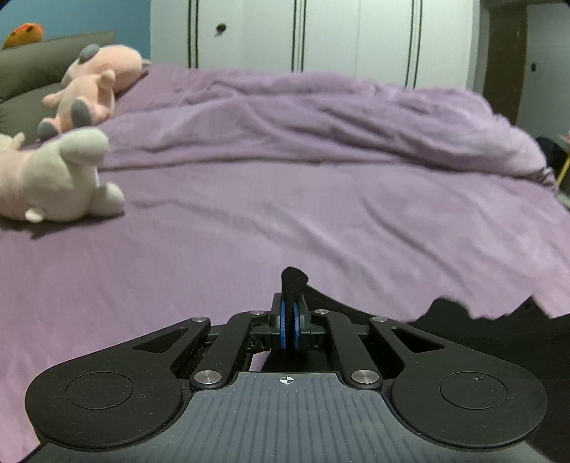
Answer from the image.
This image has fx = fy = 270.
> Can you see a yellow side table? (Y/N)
N
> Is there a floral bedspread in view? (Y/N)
N
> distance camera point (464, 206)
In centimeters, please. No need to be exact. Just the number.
39
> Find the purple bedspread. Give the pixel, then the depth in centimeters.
(249, 232), 33 centimetres
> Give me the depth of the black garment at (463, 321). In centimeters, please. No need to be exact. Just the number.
20
